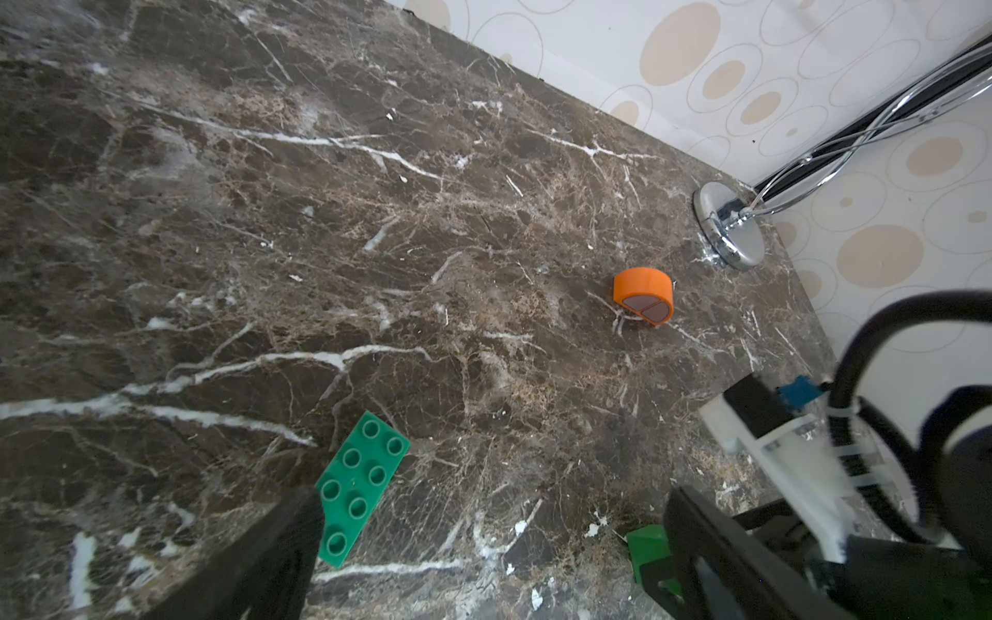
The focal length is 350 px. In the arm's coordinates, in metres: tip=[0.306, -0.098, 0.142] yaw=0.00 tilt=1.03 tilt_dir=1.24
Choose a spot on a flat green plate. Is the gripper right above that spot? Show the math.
Flat green plate: at (361, 485)
Spot straight below the gripper: (383, 505)
Error right in the image ≈ -0.017 m
Error up in the image ≈ 0.008 m
Image right, in the arm's axes = (cos(yaw), sin(yaw)) = (cos(0.00), sin(0.00)) = (1.000, 0.000)
Image up, in the arm's axes = (-sin(yaw), cos(yaw)) = (0.000, 1.000)
Move = error right · image right + error up · image up = -0.017 · (1.000, 0.000) + 0.008 · (0.000, 1.000) = (-0.017, 0.008) m
Goal = tip + move = (0.306, -0.098) + (-0.017, 0.008) = (0.289, -0.090) m
Length of the move = √((-0.017)² + 0.008²) = 0.019 m
Lined up (within 0.02 m)? 0.019 < 0.02, so yes
